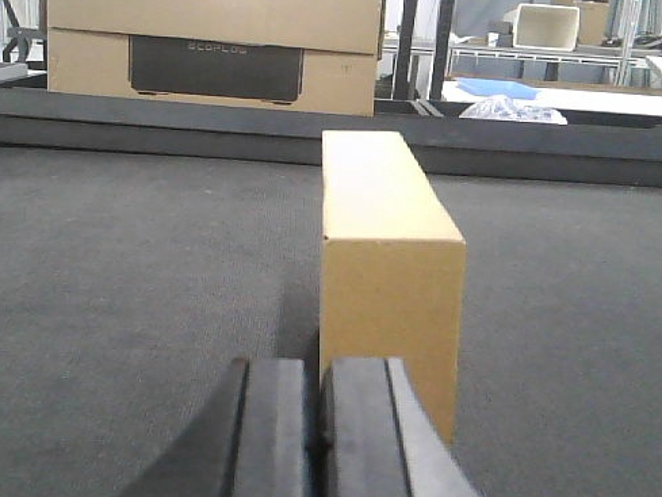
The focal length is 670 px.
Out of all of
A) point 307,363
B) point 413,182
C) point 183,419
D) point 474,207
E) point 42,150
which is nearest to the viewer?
point 413,182

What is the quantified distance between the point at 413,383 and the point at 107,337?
266mm

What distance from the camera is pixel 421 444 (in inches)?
3.79

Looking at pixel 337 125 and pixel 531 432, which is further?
pixel 337 125

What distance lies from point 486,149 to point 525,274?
0.383 meters

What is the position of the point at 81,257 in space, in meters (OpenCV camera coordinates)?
(-0.223, 0.009, 0.597)

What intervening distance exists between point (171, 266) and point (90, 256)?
2.97 inches

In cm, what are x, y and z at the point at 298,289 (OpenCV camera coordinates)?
(-2.8, 3.5, 57.7)

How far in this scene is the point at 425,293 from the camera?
0.267 m

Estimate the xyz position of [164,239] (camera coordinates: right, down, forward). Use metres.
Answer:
(-0.165, -0.009, 0.660)

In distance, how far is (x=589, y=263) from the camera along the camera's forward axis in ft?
2.292

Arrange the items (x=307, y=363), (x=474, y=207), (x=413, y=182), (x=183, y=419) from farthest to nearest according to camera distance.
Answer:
1. (x=474, y=207)
2. (x=307, y=363)
3. (x=183, y=419)
4. (x=413, y=182)

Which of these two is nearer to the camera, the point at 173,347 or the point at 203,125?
the point at 173,347

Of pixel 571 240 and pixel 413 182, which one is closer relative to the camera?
pixel 413 182

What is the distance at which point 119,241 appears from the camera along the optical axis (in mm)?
640

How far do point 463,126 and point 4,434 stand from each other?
0.774 m

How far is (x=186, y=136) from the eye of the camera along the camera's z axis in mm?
962

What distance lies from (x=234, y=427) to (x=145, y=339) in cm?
39.5

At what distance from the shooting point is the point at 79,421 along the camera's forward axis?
0.380 metres

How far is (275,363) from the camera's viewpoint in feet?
0.373

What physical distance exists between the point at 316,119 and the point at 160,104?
0.223m

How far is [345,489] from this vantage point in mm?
86

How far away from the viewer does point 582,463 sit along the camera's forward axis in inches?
15.41
